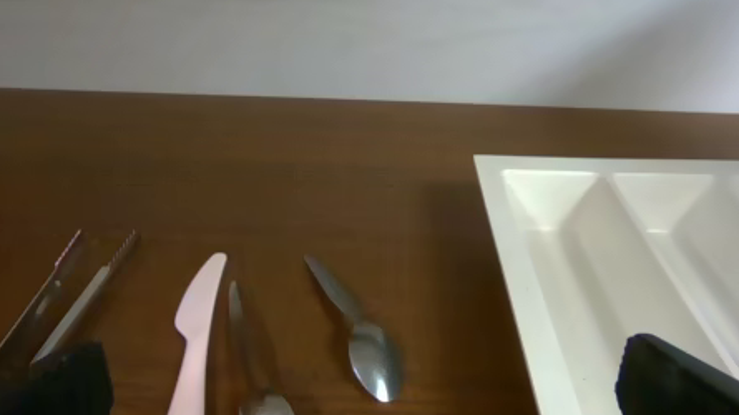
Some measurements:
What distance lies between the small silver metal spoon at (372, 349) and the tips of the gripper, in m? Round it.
Approx. 0.20 meters

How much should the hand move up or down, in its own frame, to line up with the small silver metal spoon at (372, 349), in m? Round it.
0.14 meters down

